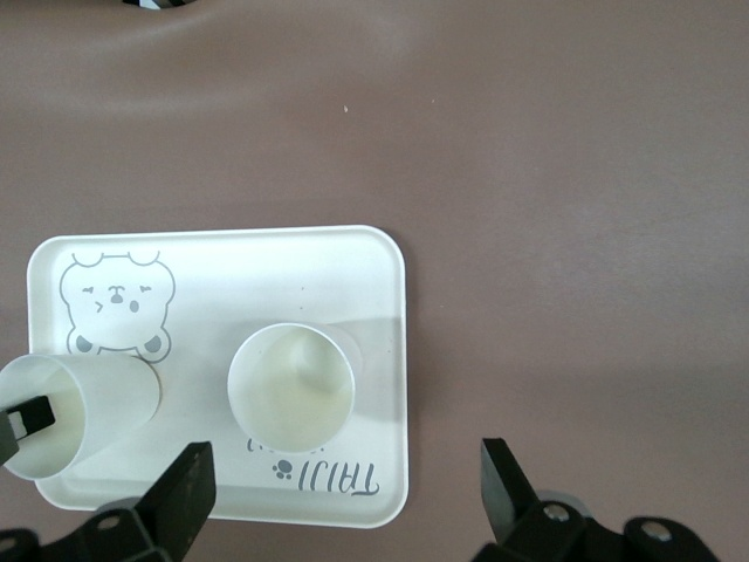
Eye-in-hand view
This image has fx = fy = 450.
Right or left: which way to slide the gripper toward the tray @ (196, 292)? Answer: left
is the cup @ (102, 397) more right than the gripper fingers
Reply YES or NO. Answer: NO.
So how far away from us is the tray in this picture in cm? Number only. Answer: 35.5
Robot self-check: advance 20 cm in gripper direction; still short of the cup @ (102, 397)? Reply YES or NO. Answer: NO.
